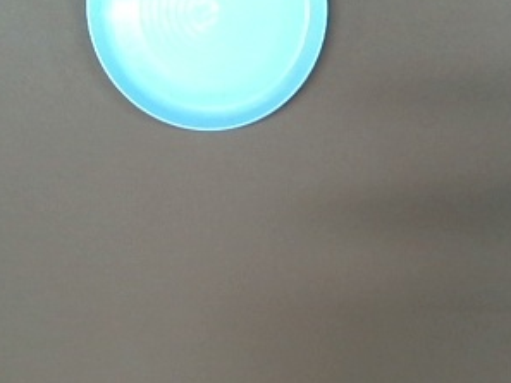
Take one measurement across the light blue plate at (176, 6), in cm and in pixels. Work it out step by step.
Actual size ≈ 18.5 cm
Edges: (86, 6), (326, 6)
Size in the image = 326 - 86 = 240 px
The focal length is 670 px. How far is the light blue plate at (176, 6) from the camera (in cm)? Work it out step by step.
Distance from the camera = focal length × actual size / size in the image = 670 × 18.5 / 240 = 51.6 cm
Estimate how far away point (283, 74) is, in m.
0.535
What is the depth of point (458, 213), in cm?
56.9
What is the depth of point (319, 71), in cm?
54.2
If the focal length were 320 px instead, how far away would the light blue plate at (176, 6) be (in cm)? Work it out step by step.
Distance from the camera = focal length × actual size / size in the image = 320 × 18.5 / 240 = 24.7 cm
